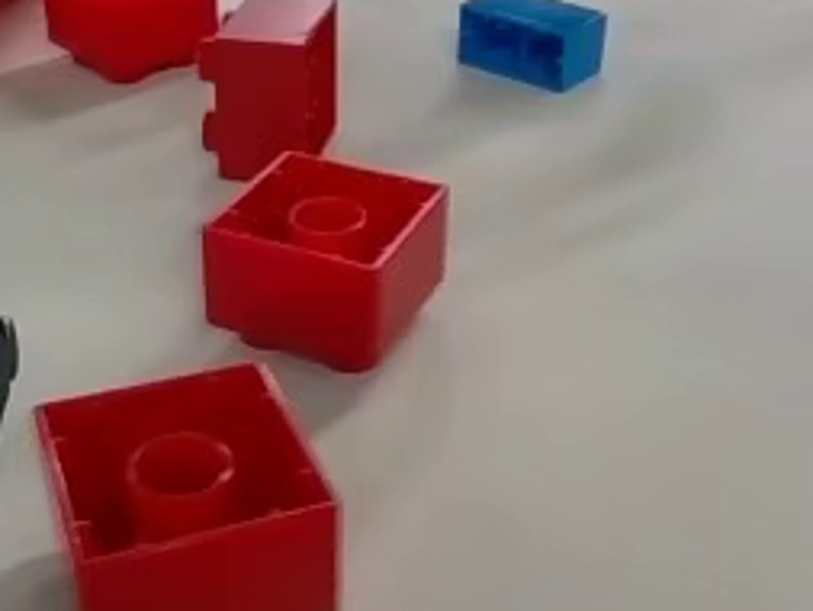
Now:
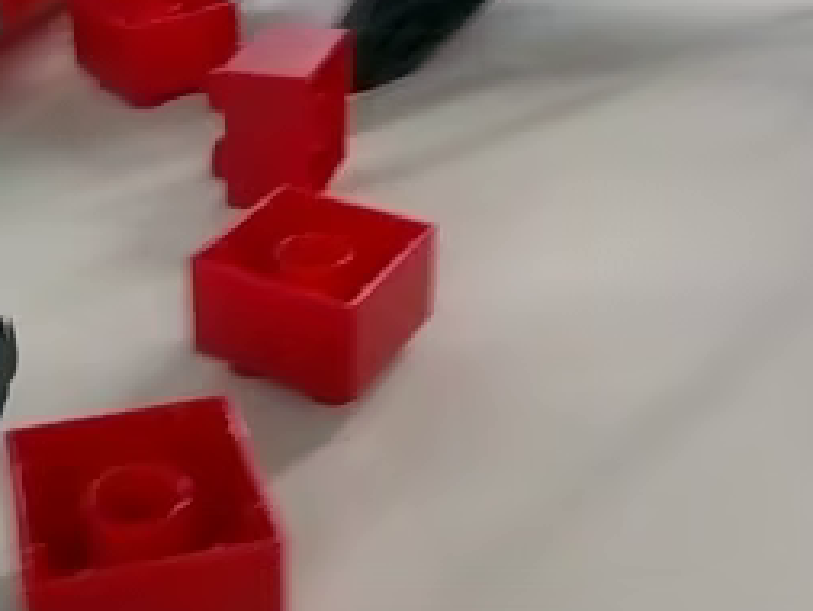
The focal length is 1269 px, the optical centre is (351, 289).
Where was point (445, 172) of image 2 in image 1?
[437, 138]
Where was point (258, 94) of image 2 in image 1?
[251, 62]
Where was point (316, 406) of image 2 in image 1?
[336, 374]
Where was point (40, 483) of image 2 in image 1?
[78, 457]
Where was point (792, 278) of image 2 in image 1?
[794, 232]
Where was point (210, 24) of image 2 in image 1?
out of view
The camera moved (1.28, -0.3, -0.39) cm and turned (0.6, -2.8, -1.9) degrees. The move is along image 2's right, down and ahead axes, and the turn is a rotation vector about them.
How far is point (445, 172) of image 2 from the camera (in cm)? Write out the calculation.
Match in image 1: (437, 138)
Lens distortion: small
Without the rotation = (437, 138) rotated by (-0.6, 2.8, 1.9) degrees = (504, 155)
Disparity in x = 504 − 445 = 59 px
Pixels from centre = 504 − 351 = 153 px
Depth = (focal length × move right − pixels from centre × move ahead) ÷ disparity = (1269 × 1.28 − 153 × (-0.39)) ÷ 59 = (1624.32 − (-59.67)) ÷ 59 = 1683.99 ÷ 59 = 28.5 cm
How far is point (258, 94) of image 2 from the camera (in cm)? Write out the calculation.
Match in image 1: (251, 62)
Lens distortion: small
Without the rotation = (251, 62) rotated by (-0.6, 2.8, 1.9) degrees = (321, 74)
Disparity in x = 321 − 258 = 63 px
Pixels from centre = 321 − 351 = -30 px
Depth = (focal length × move right − pixels from centre × move ahead) ÷ disparity = (1269 × 1.28 − (-30) × (-0.39)) ÷ 63 = (1624.32 − 11.7) ÷ 63 = 1612.62 ÷ 63 = 25.6 cm
